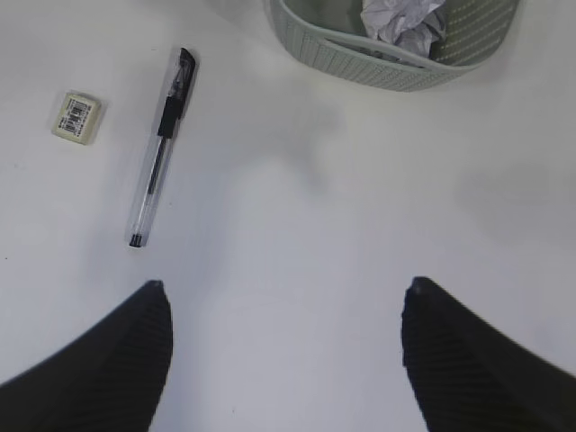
Let me know how far beyond the spot at pixel (124,398) the spot at pixel (206,153) sits along the viewing direction. Tell me briefly.
Answer:
Around 24.5 centimetres deeper.
what depth is the pen at (162,144) at
Tell me briefly.
Answer:
It's roughly 32.7 centimetres from the lens.
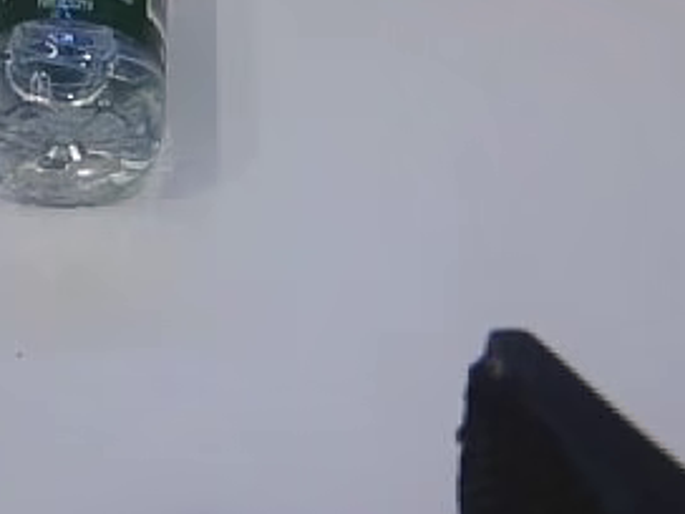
Let me know how far beyond the spot at pixel (590,399) the spot at pixel (316,273) sits along the viewing direction. Tell me briefly.
Answer:
Around 28.1 centimetres deeper.
what depth is the spot at pixel (678,114) at
Tell me briefly.
Answer:
It's roughly 43.6 centimetres from the lens.
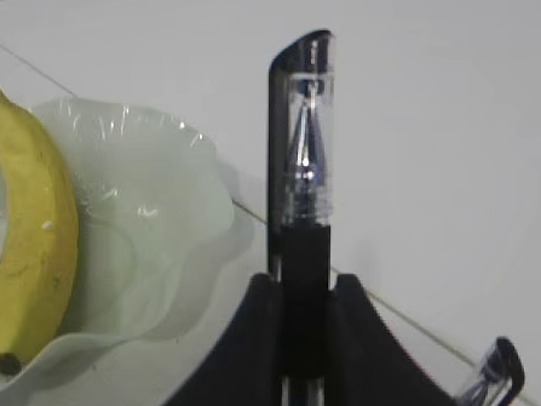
what depth is the spot at pixel (145,299) at
Tell me briefly.
Answer:
It's roughly 35.9 centimetres from the lens.
